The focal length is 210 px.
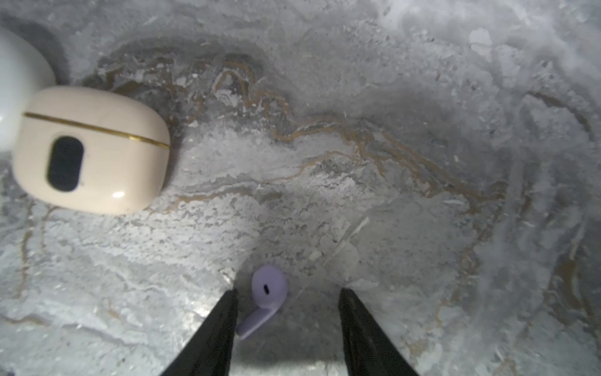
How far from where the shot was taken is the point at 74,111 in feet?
0.251

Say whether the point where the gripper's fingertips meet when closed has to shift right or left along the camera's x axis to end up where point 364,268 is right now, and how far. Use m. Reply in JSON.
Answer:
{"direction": "right", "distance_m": 0.037}

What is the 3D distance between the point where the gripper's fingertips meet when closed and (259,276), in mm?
16

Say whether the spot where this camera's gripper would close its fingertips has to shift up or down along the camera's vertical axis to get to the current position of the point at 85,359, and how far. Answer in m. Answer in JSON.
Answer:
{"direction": "down", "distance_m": 0.025}

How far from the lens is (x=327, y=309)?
0.325 feet

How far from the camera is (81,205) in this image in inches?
3.07

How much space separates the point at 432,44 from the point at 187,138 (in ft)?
0.421

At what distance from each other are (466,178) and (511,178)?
23 millimetres

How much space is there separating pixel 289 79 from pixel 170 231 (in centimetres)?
8.9

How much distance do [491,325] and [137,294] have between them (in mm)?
168

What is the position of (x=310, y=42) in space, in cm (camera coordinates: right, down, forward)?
(1.0, -6.5, 10.3)

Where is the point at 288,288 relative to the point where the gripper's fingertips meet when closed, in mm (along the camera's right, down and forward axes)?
(1, -4, 4)

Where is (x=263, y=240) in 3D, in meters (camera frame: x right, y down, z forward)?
(-0.012, 0.026, 0.099)

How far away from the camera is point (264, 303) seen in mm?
95

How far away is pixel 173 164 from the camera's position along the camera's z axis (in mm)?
100

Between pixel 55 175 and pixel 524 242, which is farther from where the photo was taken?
pixel 524 242

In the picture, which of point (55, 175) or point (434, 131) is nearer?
point (55, 175)

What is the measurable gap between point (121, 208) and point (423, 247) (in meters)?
0.134

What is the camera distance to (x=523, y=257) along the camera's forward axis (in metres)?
0.102

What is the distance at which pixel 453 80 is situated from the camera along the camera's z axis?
0.105 meters

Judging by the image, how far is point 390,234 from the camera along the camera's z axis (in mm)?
101

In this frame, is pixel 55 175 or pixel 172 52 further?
pixel 172 52

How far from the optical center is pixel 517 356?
0.101 metres

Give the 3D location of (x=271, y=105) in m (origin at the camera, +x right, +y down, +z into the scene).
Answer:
(-0.009, -0.035, 0.102)

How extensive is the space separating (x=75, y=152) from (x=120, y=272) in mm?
54
